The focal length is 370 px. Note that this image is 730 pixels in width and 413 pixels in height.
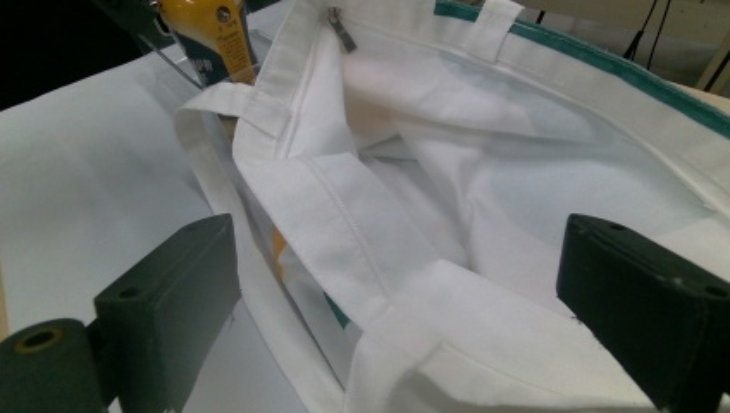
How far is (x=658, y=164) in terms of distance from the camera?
20.3 centimetres

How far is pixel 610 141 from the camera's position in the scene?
0.732ft

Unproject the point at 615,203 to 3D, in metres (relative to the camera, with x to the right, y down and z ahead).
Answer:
(0.144, -0.002, 0.212)

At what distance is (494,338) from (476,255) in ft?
0.220

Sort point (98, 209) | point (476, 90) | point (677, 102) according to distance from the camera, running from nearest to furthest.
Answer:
point (677, 102) → point (476, 90) → point (98, 209)

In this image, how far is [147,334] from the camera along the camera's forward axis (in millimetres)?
59

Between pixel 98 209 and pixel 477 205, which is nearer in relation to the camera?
pixel 477 205

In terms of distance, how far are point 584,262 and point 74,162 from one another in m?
0.449

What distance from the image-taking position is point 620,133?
0.216 m

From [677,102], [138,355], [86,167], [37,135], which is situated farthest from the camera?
[37,135]

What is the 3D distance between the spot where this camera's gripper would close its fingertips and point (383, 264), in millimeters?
68

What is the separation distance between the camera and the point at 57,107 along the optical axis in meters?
0.450

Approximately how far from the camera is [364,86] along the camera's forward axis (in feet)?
0.910

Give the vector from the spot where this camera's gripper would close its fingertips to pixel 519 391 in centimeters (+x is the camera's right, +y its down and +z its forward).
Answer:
(4.6, 5.6, 1.8)

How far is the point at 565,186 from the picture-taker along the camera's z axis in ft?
0.753

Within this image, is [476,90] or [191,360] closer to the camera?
[191,360]

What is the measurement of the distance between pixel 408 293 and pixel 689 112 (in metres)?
0.168

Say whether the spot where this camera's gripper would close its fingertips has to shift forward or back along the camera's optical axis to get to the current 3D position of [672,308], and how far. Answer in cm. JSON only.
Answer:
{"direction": "back", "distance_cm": 4.9}

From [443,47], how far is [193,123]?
0.192 meters

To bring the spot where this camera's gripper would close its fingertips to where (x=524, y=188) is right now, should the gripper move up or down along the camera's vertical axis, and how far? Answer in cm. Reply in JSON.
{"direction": "up", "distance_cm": 2.0}

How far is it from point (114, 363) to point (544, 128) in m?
0.245

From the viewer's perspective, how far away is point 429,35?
26.1cm

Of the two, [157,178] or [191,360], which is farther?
[157,178]

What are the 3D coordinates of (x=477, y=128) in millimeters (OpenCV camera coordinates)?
(77, -53, 250)

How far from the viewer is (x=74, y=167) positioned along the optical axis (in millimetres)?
366

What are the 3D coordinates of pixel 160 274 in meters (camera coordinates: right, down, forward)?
(-0.036, 0.012, 0.066)
